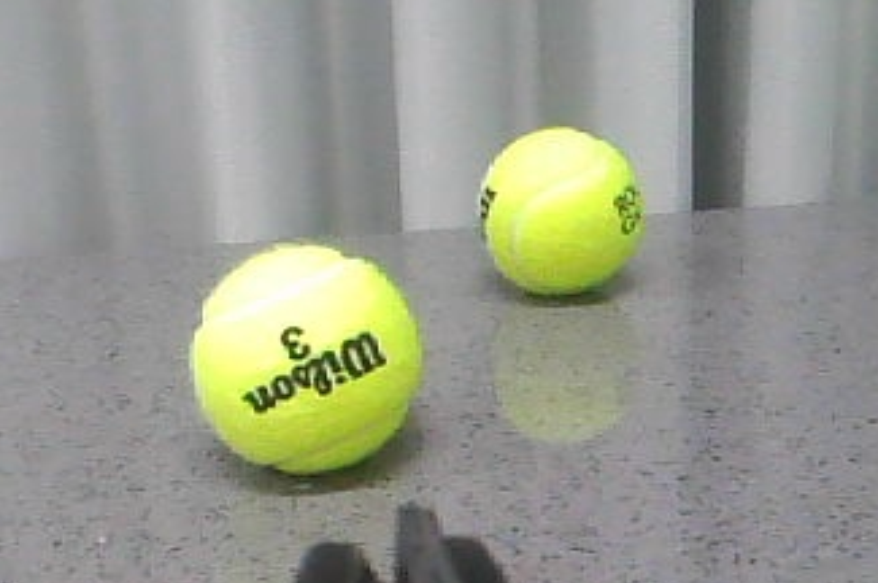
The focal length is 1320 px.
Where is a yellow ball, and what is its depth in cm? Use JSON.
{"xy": [306, 357], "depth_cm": 36.8}
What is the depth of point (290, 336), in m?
0.370
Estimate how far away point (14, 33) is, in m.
0.651
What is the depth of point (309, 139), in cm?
68.3
